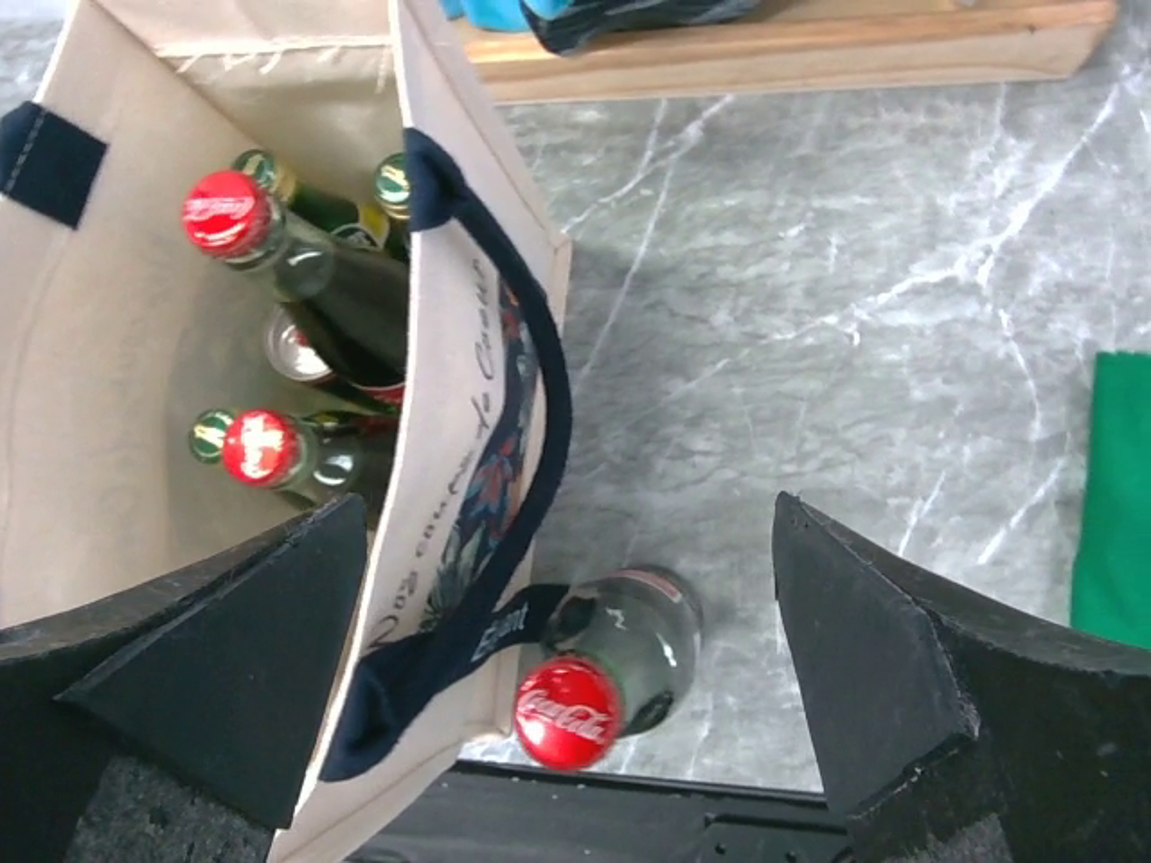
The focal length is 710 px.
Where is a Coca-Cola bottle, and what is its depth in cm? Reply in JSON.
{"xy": [624, 633], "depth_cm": 23.8}
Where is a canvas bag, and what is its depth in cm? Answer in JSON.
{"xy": [130, 333], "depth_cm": 32.6}
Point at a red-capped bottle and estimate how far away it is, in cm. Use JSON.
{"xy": [342, 292], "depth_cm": 26.3}
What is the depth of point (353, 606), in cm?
14.3
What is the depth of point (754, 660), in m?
0.434
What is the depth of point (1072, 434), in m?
0.425
